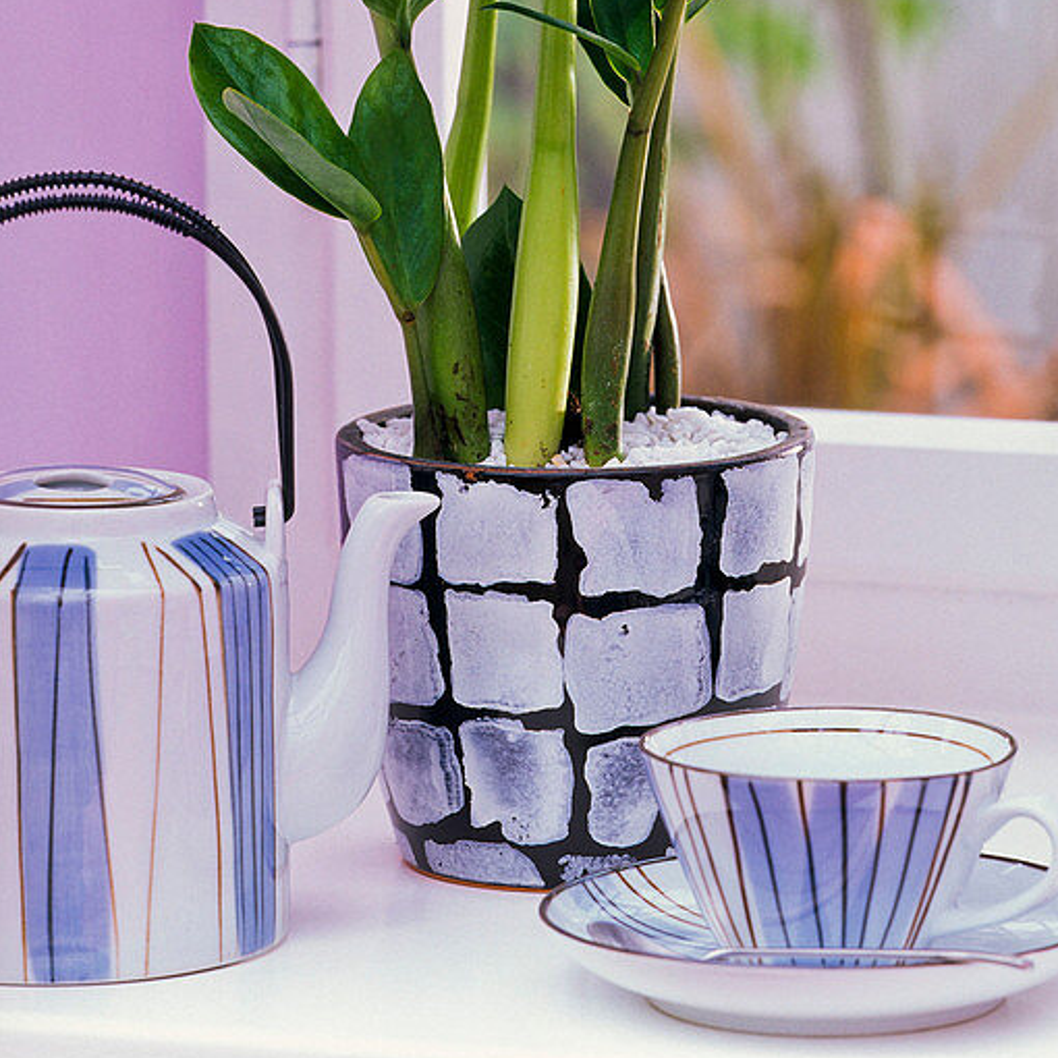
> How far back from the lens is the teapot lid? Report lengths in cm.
111.7cm
